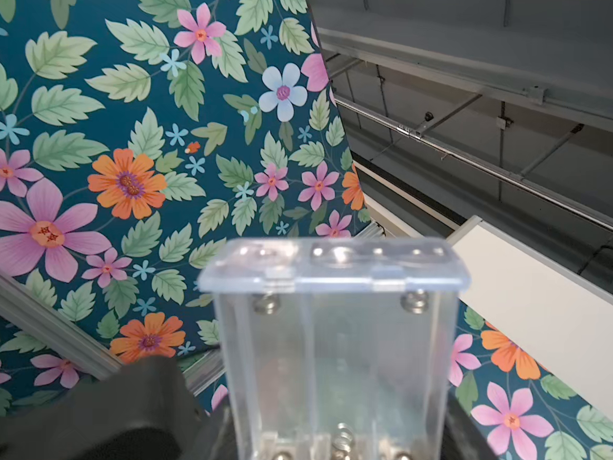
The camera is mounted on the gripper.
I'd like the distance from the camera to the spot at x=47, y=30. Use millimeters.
Estimated at 397 mm.
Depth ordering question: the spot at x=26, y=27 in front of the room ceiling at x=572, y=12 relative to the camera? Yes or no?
yes
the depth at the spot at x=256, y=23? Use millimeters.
499 mm.
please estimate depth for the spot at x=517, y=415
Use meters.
I'd say 0.508 m.
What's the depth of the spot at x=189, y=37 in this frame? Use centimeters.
46.5 cm.
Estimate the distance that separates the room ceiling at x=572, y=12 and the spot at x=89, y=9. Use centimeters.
Roughly 237.0 cm in a straight line.
